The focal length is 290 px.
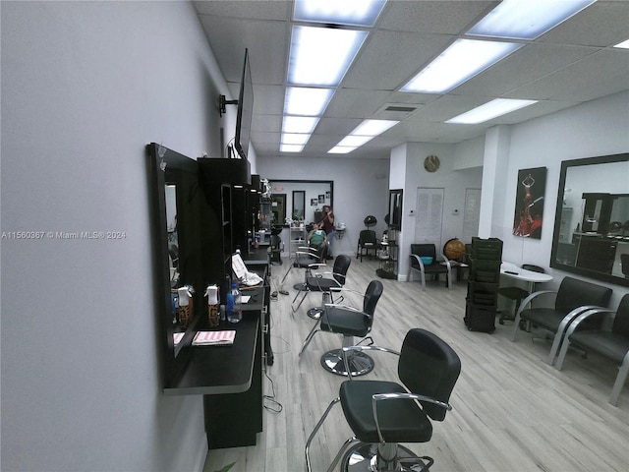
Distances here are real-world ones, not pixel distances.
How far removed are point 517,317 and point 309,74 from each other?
12.4ft

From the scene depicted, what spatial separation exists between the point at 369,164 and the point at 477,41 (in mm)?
6596

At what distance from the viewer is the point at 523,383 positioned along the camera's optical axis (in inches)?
111

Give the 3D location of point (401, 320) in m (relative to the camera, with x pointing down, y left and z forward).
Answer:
(1.26, -1.30, 4.27)

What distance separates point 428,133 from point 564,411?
4357mm

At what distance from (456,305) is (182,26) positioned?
17.2 ft

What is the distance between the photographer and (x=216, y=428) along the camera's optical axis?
2.00 metres

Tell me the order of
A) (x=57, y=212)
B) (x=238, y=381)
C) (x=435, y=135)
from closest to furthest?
(x=57, y=212) → (x=238, y=381) → (x=435, y=135)

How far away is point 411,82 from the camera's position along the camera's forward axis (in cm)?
291

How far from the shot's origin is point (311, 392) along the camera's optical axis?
8.67ft

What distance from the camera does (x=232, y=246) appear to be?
2547 mm

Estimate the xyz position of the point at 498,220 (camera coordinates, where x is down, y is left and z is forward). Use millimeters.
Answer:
(-256, -3092, 4801)

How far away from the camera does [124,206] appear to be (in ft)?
2.97

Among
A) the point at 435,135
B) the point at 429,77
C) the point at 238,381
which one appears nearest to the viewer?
the point at 238,381

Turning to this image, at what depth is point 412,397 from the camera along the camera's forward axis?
1537 mm

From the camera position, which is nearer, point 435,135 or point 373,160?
point 435,135

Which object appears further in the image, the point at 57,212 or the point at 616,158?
the point at 616,158

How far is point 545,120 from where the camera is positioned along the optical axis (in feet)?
13.2

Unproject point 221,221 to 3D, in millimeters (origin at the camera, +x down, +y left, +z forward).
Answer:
(-96, 624, 1923)

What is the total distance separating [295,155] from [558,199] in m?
6.07

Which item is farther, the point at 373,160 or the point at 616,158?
the point at 373,160

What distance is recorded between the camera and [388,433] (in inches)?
59.4

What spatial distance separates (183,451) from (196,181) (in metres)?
1.48
